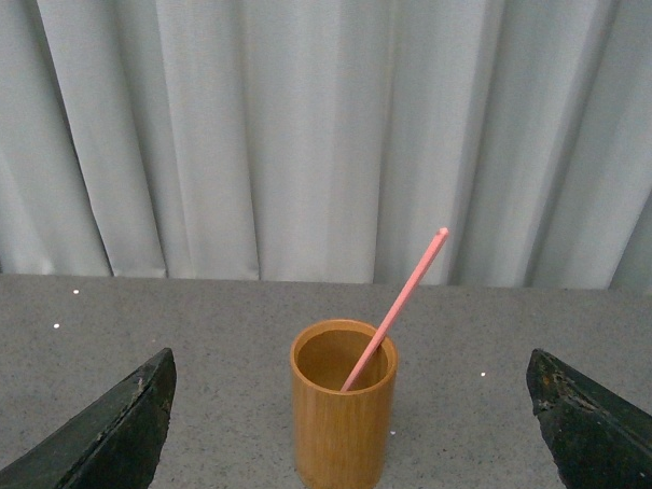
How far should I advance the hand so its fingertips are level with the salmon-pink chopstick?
202 mm.
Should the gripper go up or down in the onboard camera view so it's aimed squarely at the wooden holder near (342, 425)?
Down.
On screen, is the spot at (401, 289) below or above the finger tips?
Above.
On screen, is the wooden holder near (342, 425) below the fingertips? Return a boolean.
True.
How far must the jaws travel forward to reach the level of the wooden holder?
127 mm.
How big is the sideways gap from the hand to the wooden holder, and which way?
16 mm right.
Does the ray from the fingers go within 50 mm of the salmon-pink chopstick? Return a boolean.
False
